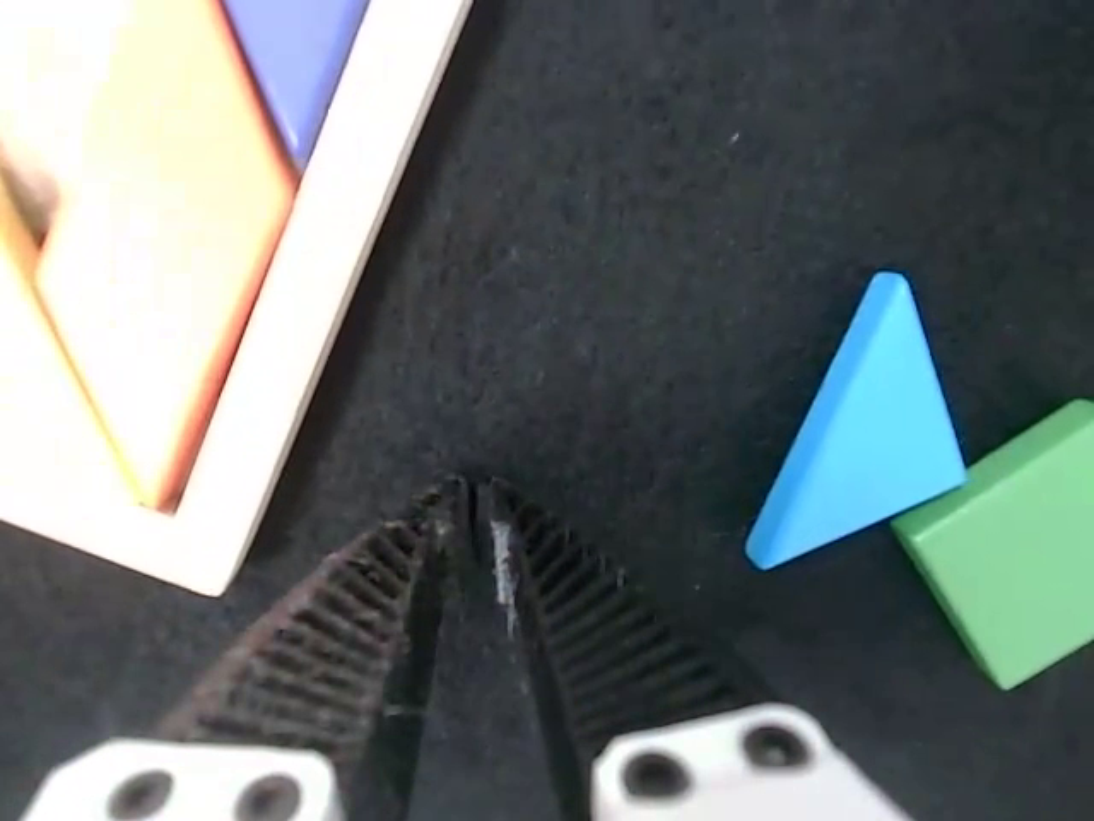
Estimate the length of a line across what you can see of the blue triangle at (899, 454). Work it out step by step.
True size: about 2.5 cm
Edges: (808, 410), (959, 483)
Size in the image = sqrt((959 - 808)^2 + (483 - 410)^2) = 168 px
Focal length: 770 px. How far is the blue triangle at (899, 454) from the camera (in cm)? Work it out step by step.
Distance = focal length * true size / size in the image = 770 * 2.5 / 168 = 11.5 cm
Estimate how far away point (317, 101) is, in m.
0.103
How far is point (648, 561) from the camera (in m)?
0.130
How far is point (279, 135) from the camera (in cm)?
10.3
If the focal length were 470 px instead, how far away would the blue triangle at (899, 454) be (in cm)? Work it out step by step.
Distance = focal length * true size / size in the image = 470 * 2.5 / 168 = 7.0 cm
